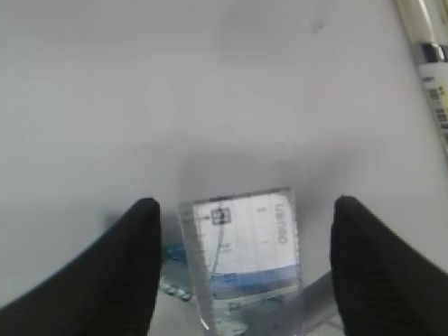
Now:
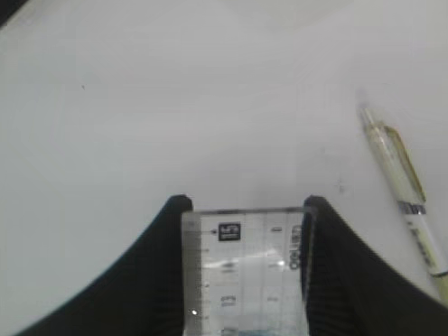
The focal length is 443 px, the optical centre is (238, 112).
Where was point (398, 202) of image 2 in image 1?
[412, 45]
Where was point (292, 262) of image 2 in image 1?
moved
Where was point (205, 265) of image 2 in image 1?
moved
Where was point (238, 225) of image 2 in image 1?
moved
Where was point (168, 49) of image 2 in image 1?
out of view
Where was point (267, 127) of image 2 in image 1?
out of view
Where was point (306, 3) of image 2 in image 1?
out of view
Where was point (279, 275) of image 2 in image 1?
moved
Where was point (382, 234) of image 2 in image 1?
[379, 99]
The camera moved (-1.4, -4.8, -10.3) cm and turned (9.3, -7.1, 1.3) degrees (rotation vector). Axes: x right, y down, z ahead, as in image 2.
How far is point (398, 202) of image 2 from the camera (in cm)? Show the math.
In image 1: (412, 45)
Lens distortion: small
Without the rotation = (412, 45) rotated by (-9.3, 7.1, -1.3) degrees = (476, 111)
Parallax in y = 111 - 202 = -91 px
Pixels from centre = 111 - 112 = -1 px
Depth = (focal length * move down - pixels from centre * move ahead) / parallax = (443 * (-4.8) - (-1) * (-10.3)) / (-91) = (-2126.4 - 10.3) / (-91) = -2136.7 / (-91) = 23.5 cm
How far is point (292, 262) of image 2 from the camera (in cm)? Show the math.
In image 1: it moved, so can't triangulate
Depth: about 10.2 cm
